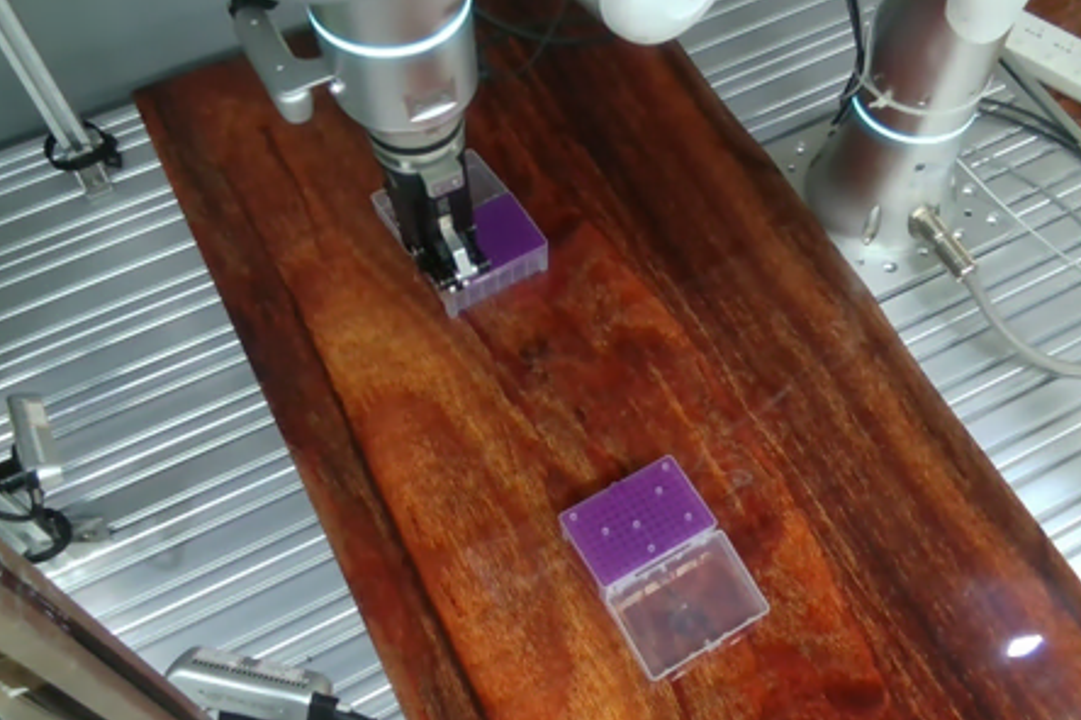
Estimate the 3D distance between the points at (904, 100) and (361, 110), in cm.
53.7
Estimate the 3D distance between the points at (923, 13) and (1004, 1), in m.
0.07
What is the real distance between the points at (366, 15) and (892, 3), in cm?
53.0
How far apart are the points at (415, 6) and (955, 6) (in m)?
0.49
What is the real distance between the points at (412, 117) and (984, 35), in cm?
52.2
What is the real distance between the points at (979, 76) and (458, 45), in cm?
53.2
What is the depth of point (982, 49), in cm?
98.3
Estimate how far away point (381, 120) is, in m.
0.73
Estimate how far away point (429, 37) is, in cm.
67.8
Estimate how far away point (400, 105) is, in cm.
71.8
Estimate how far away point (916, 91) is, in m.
1.02
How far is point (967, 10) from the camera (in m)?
0.93
